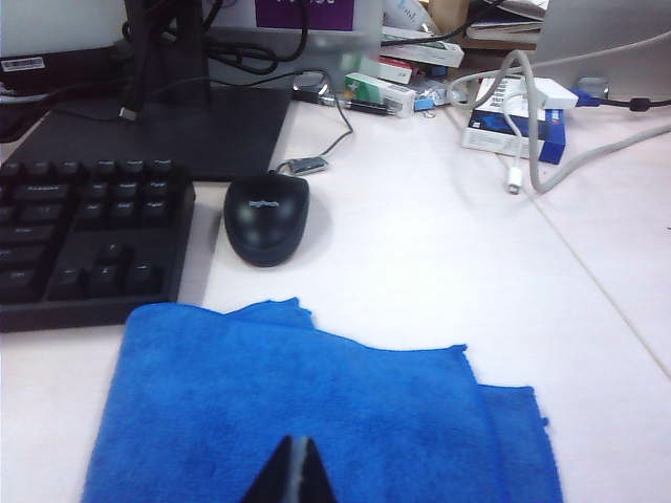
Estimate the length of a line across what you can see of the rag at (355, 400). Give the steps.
Actual size ≈ 20.3 cm
Opposite edges: (107, 400), (536, 400)
Apparent size = 536 − 107 = 429 px
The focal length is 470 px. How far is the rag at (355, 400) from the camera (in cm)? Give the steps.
Depth = focal length × actual size ÷ apparent size = 470 × 20.3 ÷ 429 = 22.2 cm
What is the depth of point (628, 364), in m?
0.273
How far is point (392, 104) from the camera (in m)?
0.557
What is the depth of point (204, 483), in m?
0.182
